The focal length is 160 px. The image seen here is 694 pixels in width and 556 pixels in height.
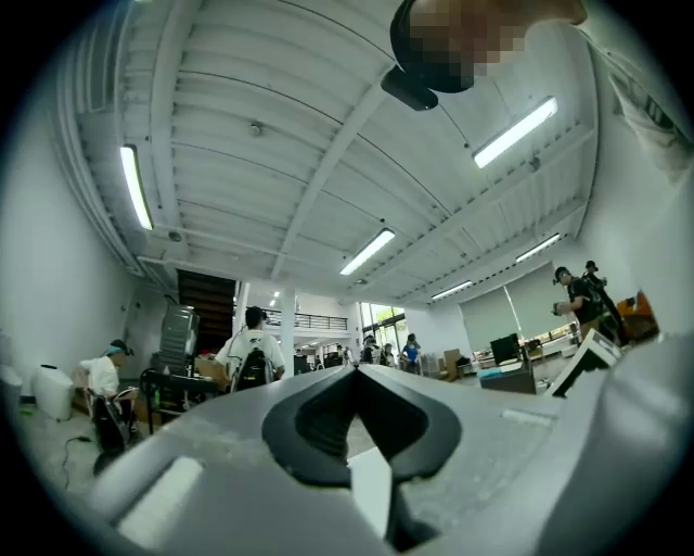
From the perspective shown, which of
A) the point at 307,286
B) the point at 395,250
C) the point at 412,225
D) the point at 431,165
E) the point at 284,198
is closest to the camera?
the point at 431,165

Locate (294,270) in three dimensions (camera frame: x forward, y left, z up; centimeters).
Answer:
(311.9, 114.5, 23.6)

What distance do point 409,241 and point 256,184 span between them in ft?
7.61

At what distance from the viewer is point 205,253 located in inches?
90.29

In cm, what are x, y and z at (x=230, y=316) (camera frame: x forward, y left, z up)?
(325.5, 284.2, -78.6)

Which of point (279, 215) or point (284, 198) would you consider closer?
point (284, 198)

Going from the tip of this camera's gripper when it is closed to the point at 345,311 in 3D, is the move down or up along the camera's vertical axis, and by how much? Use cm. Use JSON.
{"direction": "down", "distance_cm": 94.1}

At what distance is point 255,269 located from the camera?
280.8cm

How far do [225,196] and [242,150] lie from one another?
0.63 metres

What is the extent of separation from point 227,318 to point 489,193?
5.38 meters

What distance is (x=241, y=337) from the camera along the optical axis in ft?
3.88

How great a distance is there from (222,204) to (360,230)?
1865mm

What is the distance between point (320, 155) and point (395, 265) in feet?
6.97

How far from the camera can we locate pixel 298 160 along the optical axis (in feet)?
4.35

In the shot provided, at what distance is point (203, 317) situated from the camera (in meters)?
2.90

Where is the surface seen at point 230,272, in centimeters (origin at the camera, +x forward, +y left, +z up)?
(251.1, 216.8, 19.4)

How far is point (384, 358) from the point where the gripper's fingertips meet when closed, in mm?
3373

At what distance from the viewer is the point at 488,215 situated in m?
2.06

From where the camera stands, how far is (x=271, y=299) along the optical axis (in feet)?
15.19

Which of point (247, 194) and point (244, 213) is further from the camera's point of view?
point (244, 213)

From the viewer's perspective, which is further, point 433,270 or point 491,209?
point 433,270

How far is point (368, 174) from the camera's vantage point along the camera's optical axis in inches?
60.49

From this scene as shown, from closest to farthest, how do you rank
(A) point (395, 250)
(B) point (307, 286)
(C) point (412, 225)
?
(C) point (412, 225), (A) point (395, 250), (B) point (307, 286)

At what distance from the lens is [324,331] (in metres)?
5.19

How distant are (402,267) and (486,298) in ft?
10.92

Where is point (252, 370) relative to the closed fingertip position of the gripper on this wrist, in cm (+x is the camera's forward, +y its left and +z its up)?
(92.3, 76.4, -61.2)

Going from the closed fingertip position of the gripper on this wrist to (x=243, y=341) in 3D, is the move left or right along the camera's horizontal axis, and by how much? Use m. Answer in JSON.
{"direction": "left", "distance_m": 0.907}
